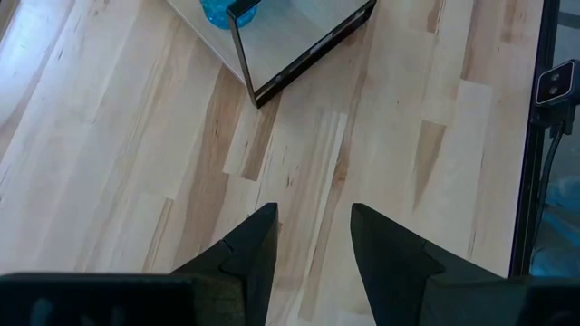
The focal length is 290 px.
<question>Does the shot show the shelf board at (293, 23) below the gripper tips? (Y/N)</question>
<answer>N</answer>
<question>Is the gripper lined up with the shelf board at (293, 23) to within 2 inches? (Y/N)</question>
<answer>N</answer>
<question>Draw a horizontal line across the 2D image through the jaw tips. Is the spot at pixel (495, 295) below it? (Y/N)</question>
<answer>Y</answer>
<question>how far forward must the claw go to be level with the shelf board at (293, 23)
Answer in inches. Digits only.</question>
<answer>11.3</answer>
